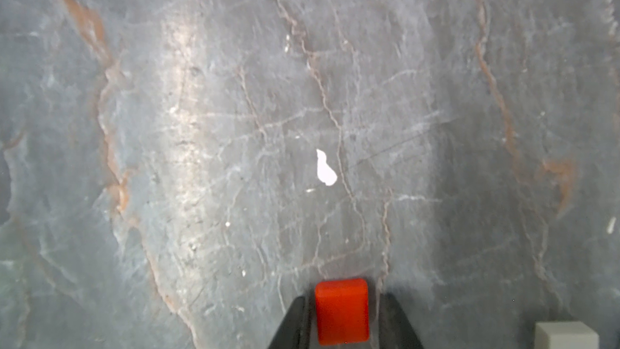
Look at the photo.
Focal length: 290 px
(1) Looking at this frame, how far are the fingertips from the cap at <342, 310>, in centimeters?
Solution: 0.3 cm.
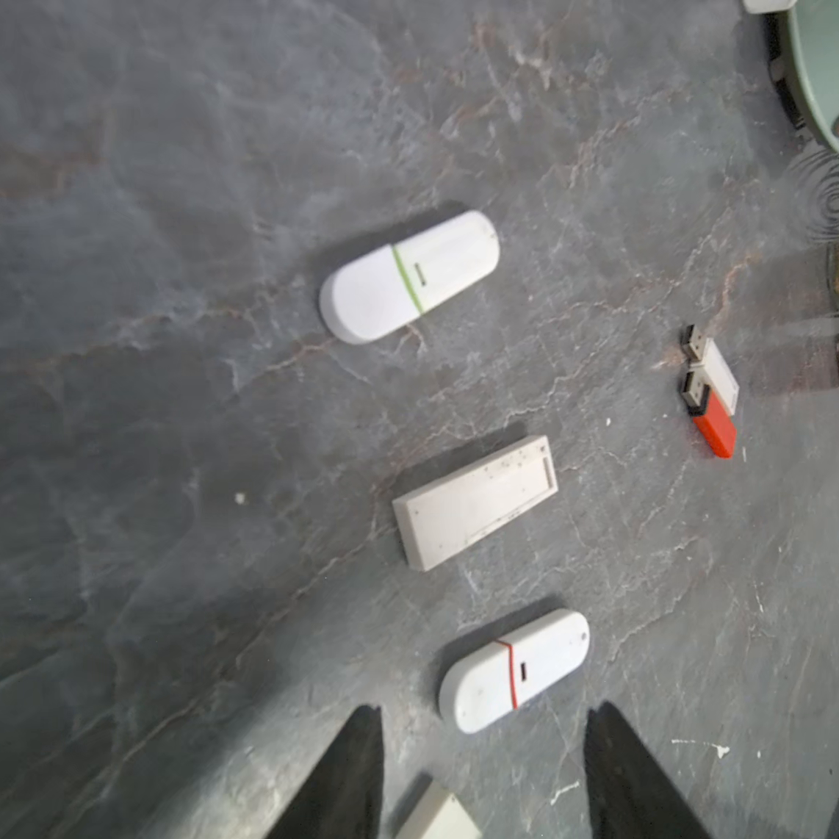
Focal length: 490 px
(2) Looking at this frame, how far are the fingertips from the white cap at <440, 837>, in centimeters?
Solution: 5.0 cm.
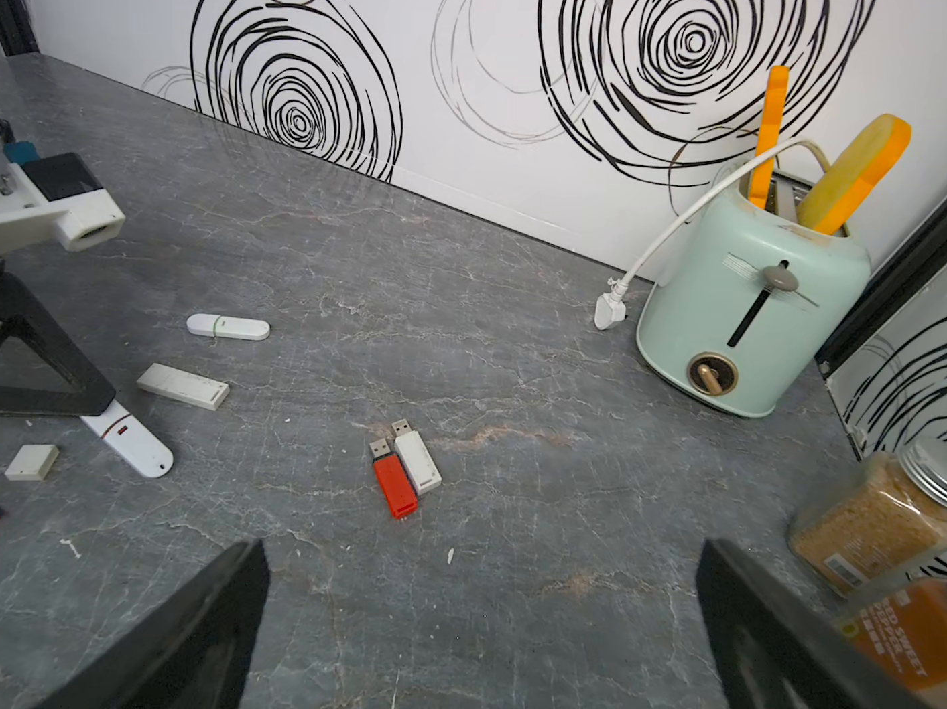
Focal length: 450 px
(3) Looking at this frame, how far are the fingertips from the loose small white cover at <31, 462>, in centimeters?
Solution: 31.1 cm.
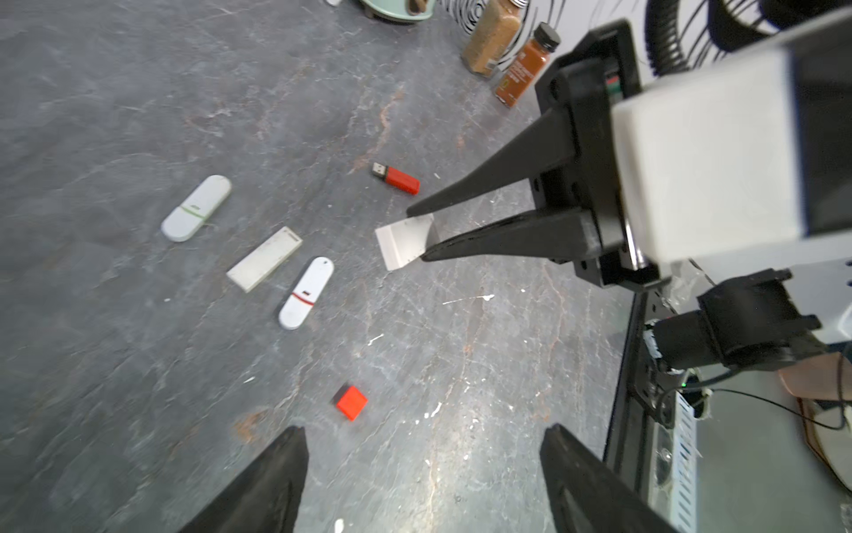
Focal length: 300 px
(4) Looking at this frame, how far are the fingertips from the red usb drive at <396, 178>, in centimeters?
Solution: 26.5 cm.
